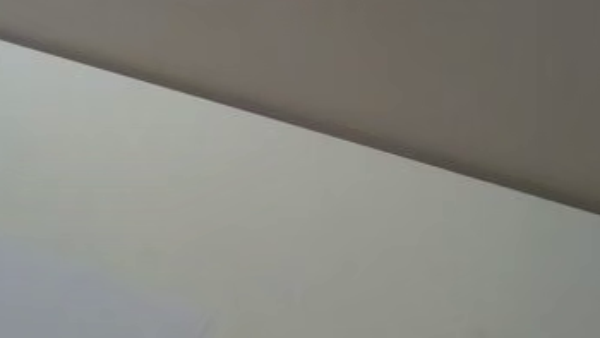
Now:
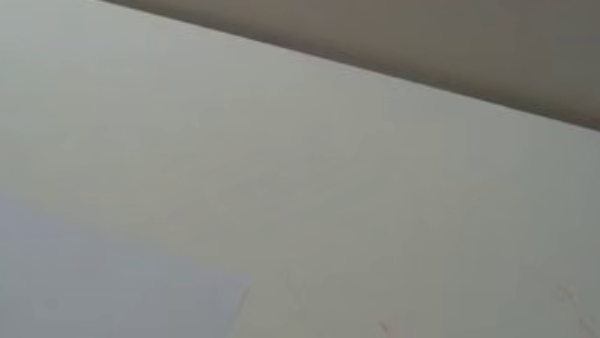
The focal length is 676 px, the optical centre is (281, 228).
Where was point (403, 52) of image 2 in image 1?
[358, 120]
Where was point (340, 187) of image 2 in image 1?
[293, 239]
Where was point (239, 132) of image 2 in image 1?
[209, 189]
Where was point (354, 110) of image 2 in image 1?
[311, 171]
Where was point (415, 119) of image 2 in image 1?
[364, 180]
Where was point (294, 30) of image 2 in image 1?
[264, 97]
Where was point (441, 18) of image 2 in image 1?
[389, 92]
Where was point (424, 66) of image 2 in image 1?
[376, 132]
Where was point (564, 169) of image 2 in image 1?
[492, 226]
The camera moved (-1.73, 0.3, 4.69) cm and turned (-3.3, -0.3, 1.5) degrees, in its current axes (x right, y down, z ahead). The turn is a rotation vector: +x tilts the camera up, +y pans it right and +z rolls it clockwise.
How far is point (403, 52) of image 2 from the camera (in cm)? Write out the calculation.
Match in image 1: (358, 120)
Lens distortion: small
Without the rotation = (358, 120) rotated by (3.3, 0.3, -1.5) degrees = (359, 78)
Parallax in x = 359 - 403 = -44 px
Pixels from centre = 359 - 281 = 78 px
Depth = (focal length · move right - pixels from centre · move ahead) / parallax = (676 · (-1.73) - 78 · 4.69) / (-44) = (-1169.48 - 365.82) / (-44) = -1535.3 / (-44) = 34.9 cm
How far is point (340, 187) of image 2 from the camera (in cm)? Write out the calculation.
Match in image 1: (293, 239)
Lens distortion: small
Without the rotation = (293, 239) rotated by (3.3, 0.3, -1.5) degrees = (296, 200)
Parallax in x = 296 - 340 = -44 px
Pixels from centre = 296 - 281 = 15 px
Depth = (focal length · move right - pixels from centre · move ahead) / parallax = (676 · (-1.73) - 15 · 4.69) / (-44) = (-1169.48 - 70.35) / (-44) = -1239.83 / (-44) = 28.2 cm
